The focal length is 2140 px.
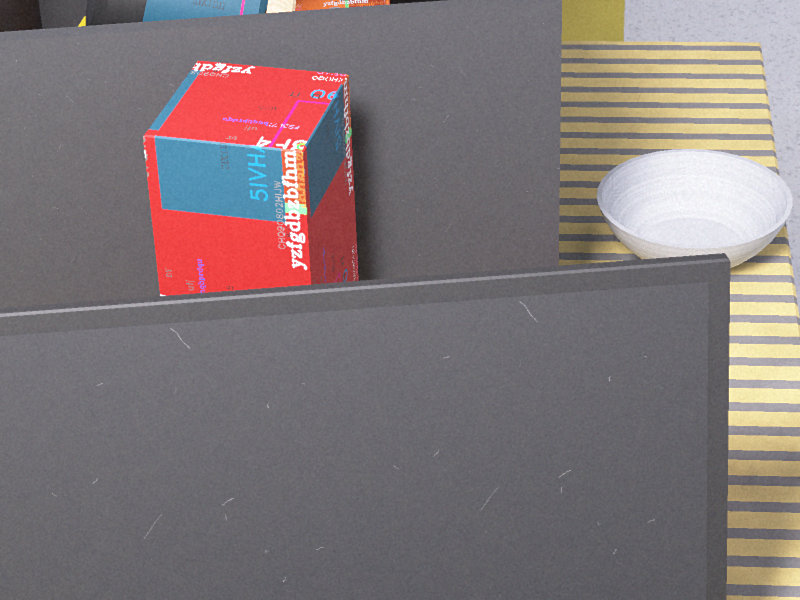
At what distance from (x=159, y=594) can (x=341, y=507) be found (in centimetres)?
8.5

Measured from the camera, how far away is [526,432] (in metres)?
0.881

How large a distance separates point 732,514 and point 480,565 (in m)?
0.205

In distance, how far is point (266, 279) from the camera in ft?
3.246

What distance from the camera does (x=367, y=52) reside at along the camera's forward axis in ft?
3.452

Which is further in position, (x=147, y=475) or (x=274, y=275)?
(x=274, y=275)

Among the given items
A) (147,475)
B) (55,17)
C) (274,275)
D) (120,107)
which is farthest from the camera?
(55,17)

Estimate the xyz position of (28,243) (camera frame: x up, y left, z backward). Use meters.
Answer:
(0.029, 0.189, -1.092)

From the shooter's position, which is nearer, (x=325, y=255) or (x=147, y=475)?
(x=147, y=475)

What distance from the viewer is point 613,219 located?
4.028 ft

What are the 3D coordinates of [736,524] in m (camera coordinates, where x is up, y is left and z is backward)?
(-0.111, -0.166, -1.054)

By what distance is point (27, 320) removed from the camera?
844 millimetres

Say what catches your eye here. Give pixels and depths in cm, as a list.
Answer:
- bowl [694, 204]: 129.1 cm

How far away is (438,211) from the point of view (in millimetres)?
1106

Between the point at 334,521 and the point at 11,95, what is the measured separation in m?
0.296

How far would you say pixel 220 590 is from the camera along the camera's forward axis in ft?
2.941

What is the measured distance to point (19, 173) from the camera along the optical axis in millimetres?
1069

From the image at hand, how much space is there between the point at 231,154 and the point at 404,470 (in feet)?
0.565
